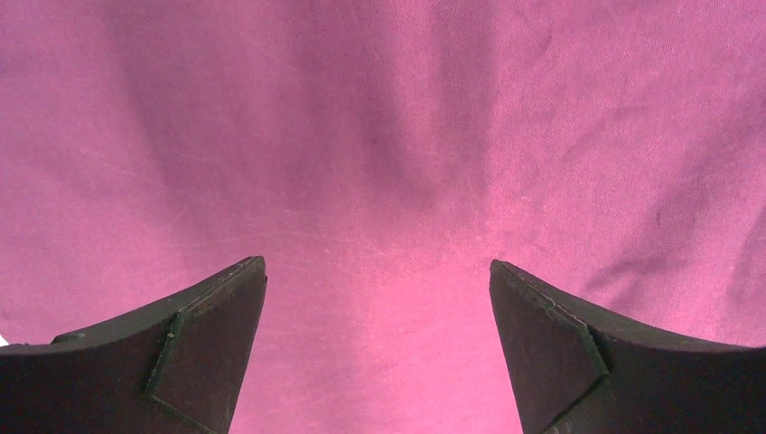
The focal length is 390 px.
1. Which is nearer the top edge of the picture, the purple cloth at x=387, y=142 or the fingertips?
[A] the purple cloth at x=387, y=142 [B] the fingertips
A
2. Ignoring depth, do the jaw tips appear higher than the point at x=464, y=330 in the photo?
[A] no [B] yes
B
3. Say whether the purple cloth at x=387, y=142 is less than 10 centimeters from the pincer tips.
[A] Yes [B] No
A
